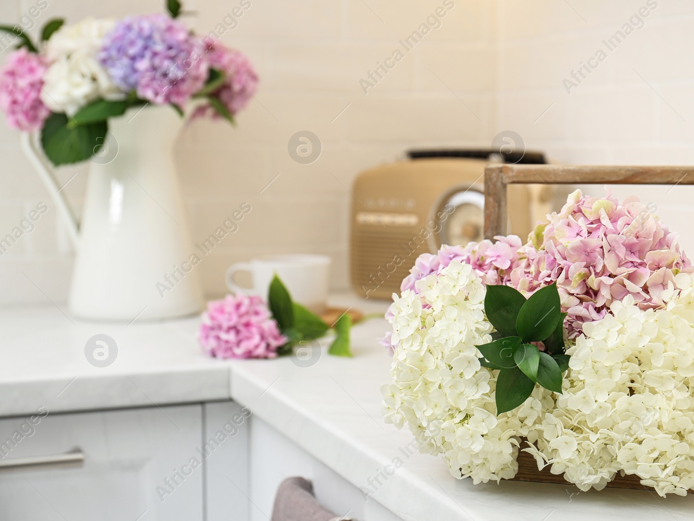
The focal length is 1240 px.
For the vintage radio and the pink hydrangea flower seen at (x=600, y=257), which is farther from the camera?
the vintage radio
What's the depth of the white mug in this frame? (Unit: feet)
about 5.1 ft
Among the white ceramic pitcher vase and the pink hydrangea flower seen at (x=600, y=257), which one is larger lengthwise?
the white ceramic pitcher vase
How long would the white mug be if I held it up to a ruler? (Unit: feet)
about 0.4 ft
